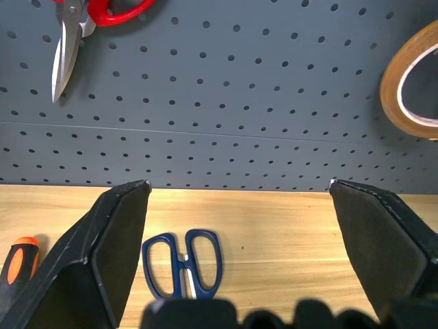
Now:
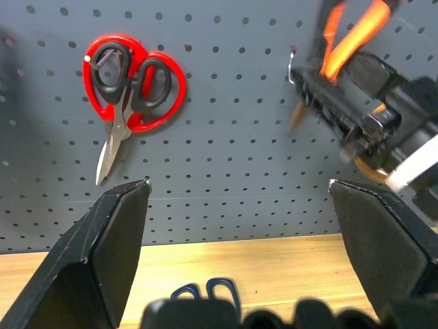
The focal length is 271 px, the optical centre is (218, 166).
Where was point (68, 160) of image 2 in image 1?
[10, 61]
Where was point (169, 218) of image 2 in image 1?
[147, 156]
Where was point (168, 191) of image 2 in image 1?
[146, 121]
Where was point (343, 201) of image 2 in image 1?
on the gripper
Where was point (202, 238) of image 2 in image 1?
[186, 183]
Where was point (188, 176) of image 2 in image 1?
[172, 102]
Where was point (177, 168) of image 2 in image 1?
[157, 90]
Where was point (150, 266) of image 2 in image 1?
hidden
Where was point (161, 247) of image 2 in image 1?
hidden
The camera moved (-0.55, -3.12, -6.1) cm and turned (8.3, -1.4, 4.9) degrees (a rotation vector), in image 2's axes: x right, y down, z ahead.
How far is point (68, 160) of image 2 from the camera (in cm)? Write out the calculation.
In image 1: (10, 61)
Lens distortion: too large to triangulate
Depth by eye ≈ 28.6 cm
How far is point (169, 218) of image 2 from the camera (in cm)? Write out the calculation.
In image 1: (147, 156)
Lens distortion: small
Without the rotation = (147, 156) rotated by (-8.3, 1.4, -4.9) degrees = (155, 201)
Disparity in y = 201 − 218 = -17 px
Pixels from centre = 201 − 166 = 35 px
Depth = (focal length × move down − pixels from centre × move ahead) ÷ disparity = (271 × (-3.12) − 35 × (-6.1)) ÷ (-17) = (-845.52 − (-213.5)) ÷ (-17) = -632.02 ÷ (-17) = 37.2 cm
